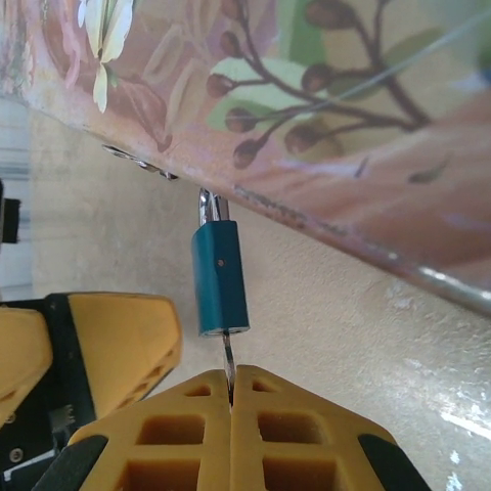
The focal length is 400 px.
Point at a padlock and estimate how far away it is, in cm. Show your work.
Location: (220, 277)
Edge pixels: (193, 264), (241, 259)
Size in the image = √((241 − 193)² + (264 − 259)²) = 48 px
True size ≈ 1.1 cm
Distance = focal length × true size ÷ size in the image = 400 × 1.1 ÷ 48 = 9.2 cm
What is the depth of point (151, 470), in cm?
6.1
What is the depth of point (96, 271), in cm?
34.9
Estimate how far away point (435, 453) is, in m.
0.12
